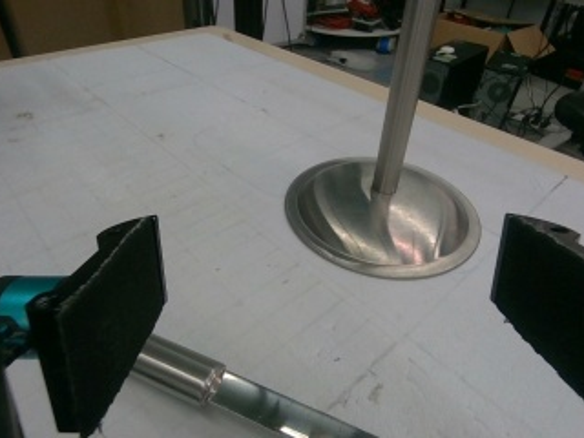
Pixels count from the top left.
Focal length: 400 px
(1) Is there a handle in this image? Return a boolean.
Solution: True
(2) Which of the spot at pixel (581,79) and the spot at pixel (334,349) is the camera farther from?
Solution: spot at pixel (581,79)
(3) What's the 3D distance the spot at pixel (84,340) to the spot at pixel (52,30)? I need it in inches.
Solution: 80.3
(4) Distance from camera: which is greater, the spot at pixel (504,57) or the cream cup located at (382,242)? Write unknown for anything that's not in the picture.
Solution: unknown
